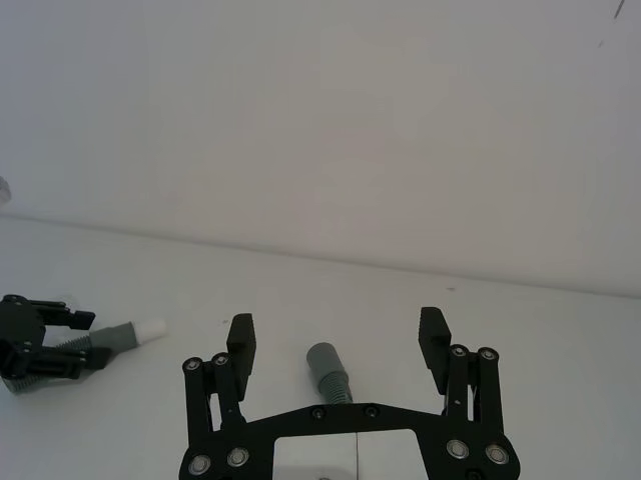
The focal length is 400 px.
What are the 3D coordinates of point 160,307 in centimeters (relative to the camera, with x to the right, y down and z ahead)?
(-18.6, 7.8, 45.2)

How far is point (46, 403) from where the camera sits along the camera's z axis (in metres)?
0.340

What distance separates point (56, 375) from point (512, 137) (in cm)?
51.5

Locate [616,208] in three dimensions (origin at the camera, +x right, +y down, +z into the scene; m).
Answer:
(0.353, -0.038, 0.467)

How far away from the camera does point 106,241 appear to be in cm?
56.6

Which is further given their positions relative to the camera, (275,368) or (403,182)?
(403,182)

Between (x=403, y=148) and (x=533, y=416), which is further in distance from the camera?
(x=403, y=148)

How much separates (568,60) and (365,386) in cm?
38.7

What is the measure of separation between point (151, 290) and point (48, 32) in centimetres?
33.7

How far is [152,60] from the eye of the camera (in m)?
0.469

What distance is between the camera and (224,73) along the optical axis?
463 millimetres

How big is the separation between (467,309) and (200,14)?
45.6 centimetres

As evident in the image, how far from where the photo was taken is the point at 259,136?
1.629 ft

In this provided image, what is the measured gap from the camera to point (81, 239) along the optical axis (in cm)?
56.8

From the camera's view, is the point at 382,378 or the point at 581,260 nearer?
the point at 382,378

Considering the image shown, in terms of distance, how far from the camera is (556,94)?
0.416m

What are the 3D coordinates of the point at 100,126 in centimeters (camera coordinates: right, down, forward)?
(-29.9, -15.3, 52.6)

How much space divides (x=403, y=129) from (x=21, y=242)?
1.791 feet

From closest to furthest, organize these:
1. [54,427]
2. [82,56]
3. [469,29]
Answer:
[54,427] < [469,29] < [82,56]

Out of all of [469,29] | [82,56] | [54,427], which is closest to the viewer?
[54,427]

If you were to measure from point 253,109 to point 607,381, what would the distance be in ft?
1.586

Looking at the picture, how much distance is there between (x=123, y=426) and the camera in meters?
0.324

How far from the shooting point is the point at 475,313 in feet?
1.518
